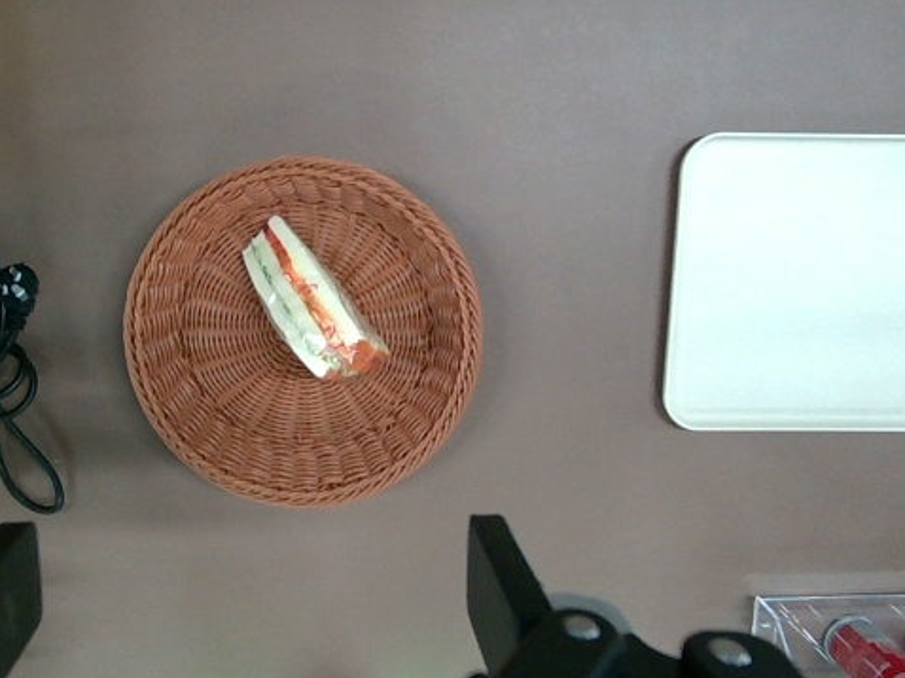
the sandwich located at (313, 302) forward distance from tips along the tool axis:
38.6 cm
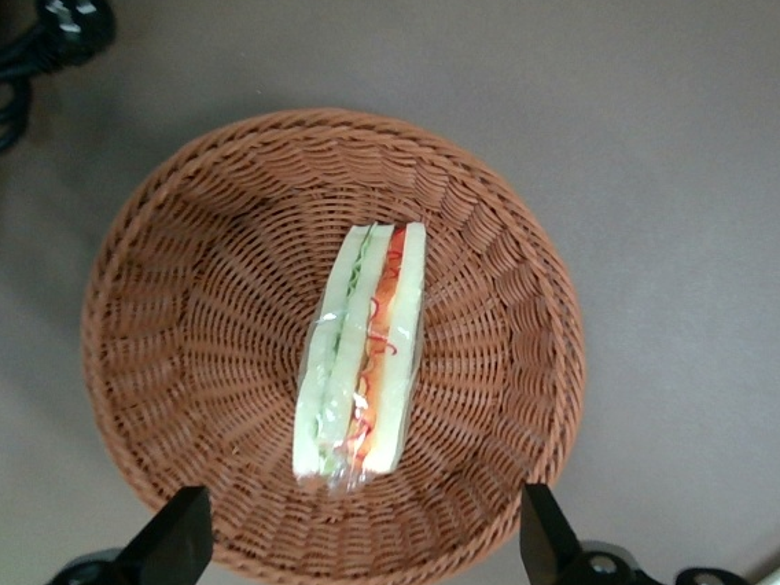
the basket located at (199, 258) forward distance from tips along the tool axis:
18.9 cm
